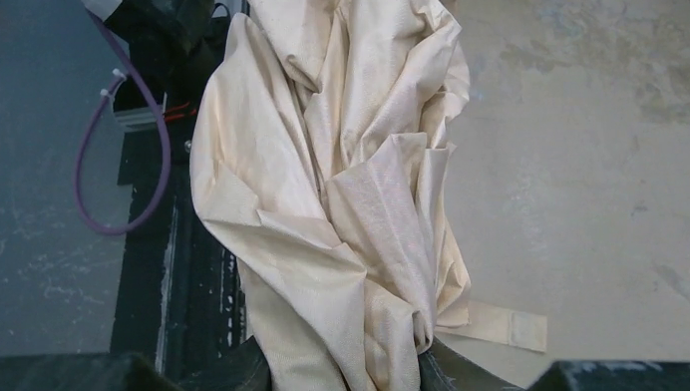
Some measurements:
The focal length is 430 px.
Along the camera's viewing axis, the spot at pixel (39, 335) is 401 mm out.
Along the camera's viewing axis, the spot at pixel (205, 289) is 403 mm out.
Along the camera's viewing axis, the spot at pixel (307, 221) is 103 mm out.
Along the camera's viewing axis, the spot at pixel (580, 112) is 434 mm out.
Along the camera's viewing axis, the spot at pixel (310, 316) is 95 mm out.
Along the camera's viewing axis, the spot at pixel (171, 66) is 412 mm out.
